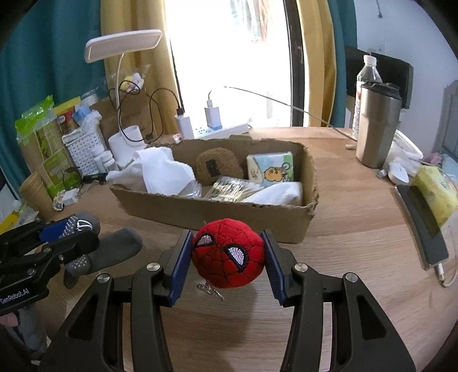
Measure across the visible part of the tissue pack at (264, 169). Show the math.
Real span ≈ 6.3 cm
Opposite edges: (247, 171), (293, 168)
Span in pixels = √((293 - 247)² + (171 - 168)²) = 46 px
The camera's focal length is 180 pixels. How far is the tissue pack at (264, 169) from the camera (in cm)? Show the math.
Depth = focal length × real span / span in pixels = 180 × 6.3 / 46 = 24.7 cm
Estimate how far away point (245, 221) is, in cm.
17.0
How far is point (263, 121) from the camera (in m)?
2.005
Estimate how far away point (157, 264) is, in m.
0.078
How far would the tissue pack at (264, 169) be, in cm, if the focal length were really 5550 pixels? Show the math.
Depth = focal length × real span / span in pixels = 5550 × 6.3 / 46 = 760.1 cm
